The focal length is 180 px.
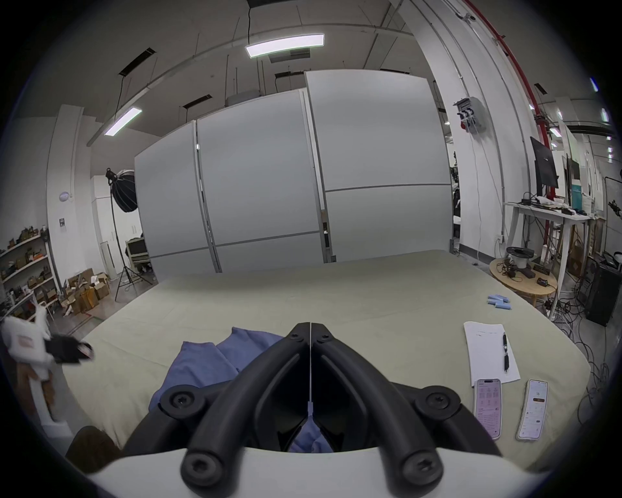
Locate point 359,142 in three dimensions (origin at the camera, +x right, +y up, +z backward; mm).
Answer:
(369, 815, -1230)

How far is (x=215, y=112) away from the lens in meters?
1.193

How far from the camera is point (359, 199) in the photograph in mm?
1343

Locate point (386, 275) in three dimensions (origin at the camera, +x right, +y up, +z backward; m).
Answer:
(0.353, -0.121, -0.812)

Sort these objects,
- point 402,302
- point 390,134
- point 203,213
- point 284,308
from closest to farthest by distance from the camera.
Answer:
point 402,302, point 284,308, point 390,134, point 203,213

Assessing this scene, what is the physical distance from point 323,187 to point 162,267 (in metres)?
1.857

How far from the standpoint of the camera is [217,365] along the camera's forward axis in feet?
1.329

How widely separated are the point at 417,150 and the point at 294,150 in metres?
1.005

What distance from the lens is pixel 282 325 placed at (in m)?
0.569

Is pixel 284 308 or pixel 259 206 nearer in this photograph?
pixel 284 308

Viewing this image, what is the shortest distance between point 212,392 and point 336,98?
167.4cm

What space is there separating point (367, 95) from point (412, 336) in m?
1.655

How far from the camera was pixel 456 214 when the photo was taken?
9.318 feet

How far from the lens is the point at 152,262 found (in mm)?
1576

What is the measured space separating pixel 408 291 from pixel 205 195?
1618mm

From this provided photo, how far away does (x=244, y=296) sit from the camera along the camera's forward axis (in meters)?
0.800

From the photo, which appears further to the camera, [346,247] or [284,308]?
[346,247]

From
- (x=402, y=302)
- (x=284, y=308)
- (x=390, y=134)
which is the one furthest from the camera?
(x=390, y=134)

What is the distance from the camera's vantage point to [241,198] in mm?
1386

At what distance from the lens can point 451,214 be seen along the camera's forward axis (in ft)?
4.404

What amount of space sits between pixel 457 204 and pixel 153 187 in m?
4.656

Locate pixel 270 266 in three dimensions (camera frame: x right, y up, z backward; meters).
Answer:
(-0.336, -0.139, -1.527)

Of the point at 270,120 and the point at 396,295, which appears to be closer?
the point at 396,295
